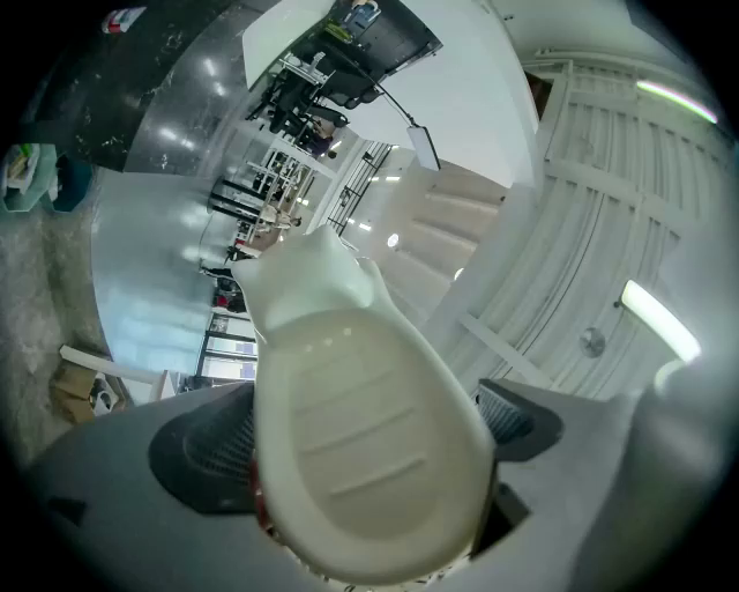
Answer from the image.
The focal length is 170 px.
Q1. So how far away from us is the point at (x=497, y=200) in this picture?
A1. 4.833 metres

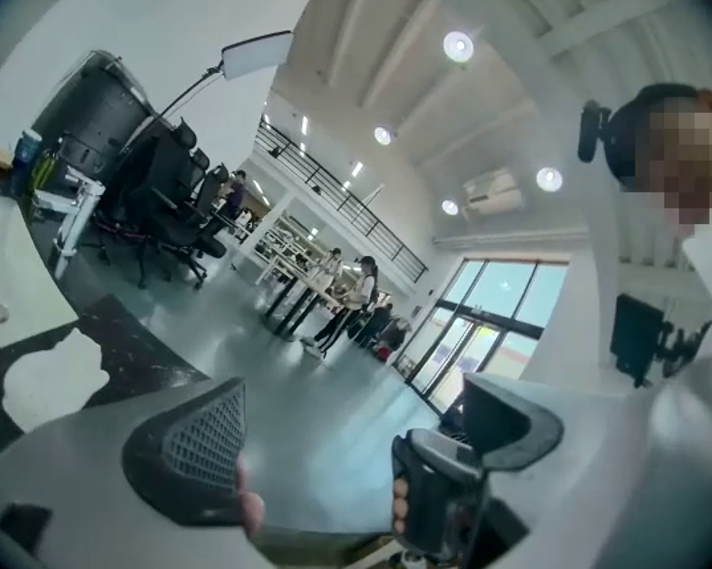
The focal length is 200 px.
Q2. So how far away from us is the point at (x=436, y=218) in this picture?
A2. 7.666 metres

